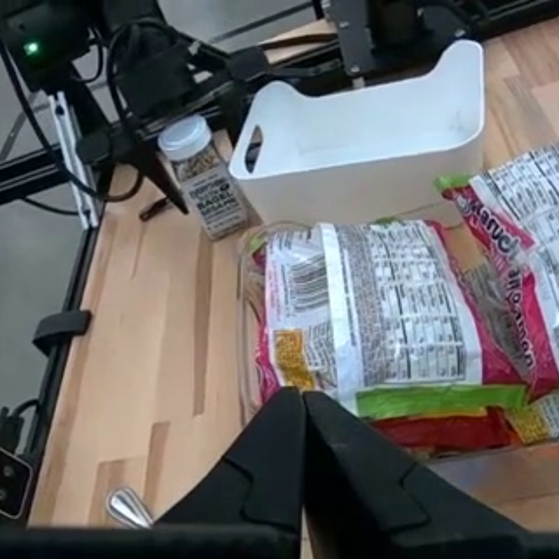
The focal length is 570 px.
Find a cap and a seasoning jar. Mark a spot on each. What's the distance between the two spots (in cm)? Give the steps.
Cap: at (186, 137), depth ≈ 46.5 cm
Seasoning jar: at (208, 186), depth ≈ 49.0 cm
Difference in the image plane ≈ 3.8 cm
Depth difference = 49.0 - 46.5 = 2.5 cm
Distance = √(difference in the image plane² + depth difference²) = √(3.8² + 2.5²) = 4.5 cm
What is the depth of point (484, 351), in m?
0.246
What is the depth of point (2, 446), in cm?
43.3
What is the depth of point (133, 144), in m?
0.486
